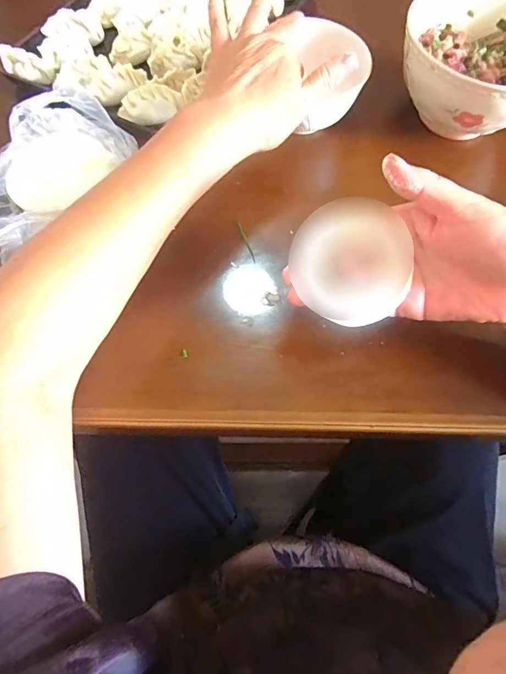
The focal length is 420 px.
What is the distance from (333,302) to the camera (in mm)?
282

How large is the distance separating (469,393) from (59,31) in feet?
1.722

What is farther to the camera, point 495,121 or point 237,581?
point 237,581

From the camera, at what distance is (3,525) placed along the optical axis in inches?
7.56

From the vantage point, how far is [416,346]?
1.076 ft

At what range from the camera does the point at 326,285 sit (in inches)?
10.98

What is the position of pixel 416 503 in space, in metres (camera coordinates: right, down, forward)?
(0.207, 0.212, 0.529)

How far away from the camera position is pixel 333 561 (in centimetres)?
45.2

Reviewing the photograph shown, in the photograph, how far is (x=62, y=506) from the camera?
0.233 m

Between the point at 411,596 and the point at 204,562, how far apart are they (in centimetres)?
24.4

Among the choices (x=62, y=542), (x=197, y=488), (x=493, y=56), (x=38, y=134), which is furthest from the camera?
(x=197, y=488)

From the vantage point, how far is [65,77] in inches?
16.02

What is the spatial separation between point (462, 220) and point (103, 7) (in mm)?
451

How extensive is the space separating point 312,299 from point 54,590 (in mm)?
210

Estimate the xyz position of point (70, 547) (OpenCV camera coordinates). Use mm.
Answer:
(-98, 113, 222)

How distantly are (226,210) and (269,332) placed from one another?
137mm

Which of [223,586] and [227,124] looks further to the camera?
[223,586]

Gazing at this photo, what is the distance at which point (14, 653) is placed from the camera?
0.149 m

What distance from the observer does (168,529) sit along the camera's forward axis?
0.499 meters

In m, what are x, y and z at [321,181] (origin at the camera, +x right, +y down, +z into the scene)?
(0.069, -0.157, 0.418)

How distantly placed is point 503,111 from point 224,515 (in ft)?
1.742

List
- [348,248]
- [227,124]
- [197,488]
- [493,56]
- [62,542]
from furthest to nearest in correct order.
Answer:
1. [197,488]
2. [493,56]
3. [227,124]
4. [348,248]
5. [62,542]

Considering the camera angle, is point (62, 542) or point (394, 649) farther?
point (394, 649)
